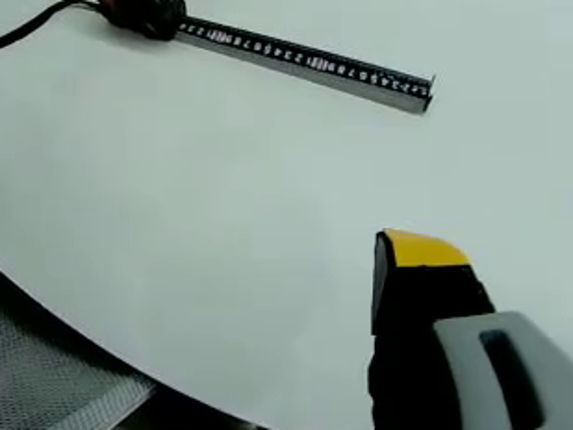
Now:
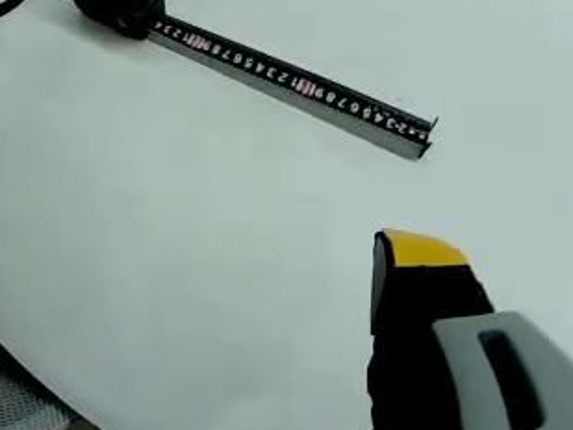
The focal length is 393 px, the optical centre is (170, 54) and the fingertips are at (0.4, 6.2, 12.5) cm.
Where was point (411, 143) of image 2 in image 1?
[414, 99]
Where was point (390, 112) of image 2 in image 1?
[394, 75]
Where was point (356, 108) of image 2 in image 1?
[365, 76]
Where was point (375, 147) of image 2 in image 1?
[381, 106]
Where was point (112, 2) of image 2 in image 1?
[142, 8]
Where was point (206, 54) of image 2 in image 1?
[229, 46]
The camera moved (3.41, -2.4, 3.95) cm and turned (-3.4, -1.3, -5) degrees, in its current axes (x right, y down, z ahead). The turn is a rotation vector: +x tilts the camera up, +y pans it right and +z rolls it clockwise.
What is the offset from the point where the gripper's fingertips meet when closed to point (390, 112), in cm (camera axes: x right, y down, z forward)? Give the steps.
In image 1: (394, 75)
Lens distortion: large, but it mostly cancels out here
With the camera's turn undone = (394, 75) rotated by (3.4, 1.3, 5) degrees = (404, 72)
Shift in y = 72 - 112 = -40 px
Pixels from centre = 72 - 54 = 18 px
Depth = (focal length × move down - pixels from centre × move ahead) / shift = (393 × (-2.4) - 18 × 3.95) / (-40) = (-943.2 - 71.1) / (-40) = -1014.3 / (-40) = 25.4 cm
Right of the camera ≈ 16.1 cm
Down from the camera ≈ 4.2 cm
From the fingertips = (right, down, depth) - fingertips = (16.1, 4.2, 25.4) - (0.4, 6.2, 12.5) = (15.7, -2.0, 12.9) cm
Between the fingers? no
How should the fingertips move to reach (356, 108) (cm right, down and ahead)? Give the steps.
In image 1: (365, 76)
Lens distortion: large, but it mostly cancels out here
With the camera's turn undone = (365, 76) rotated by (3.4, 1.3, 5) degrees = (374, 70)
Shift in y = 70 - 108 = -38 px
Pixels from centre = 70 - 54 = 16 px
Depth = (focal length × move down - pixels from centre × move ahead) / shift = (393 × (-2.4) - 16 × 3.95) / (-38) = (-943.2 - 63.2) / (-38) = -1006.4 / (-38) = 26.5 cm
Right of the camera ≈ 13.7 cm
Down from the camera ≈ 4.0 cm
From the fingertips = (right, down, depth) - fingertips = (13.7, 4.0, 26.5) - (0.4, 6.2, 12.5) = (13.3, -2.2, 14.0) cm
Between the fingers? no
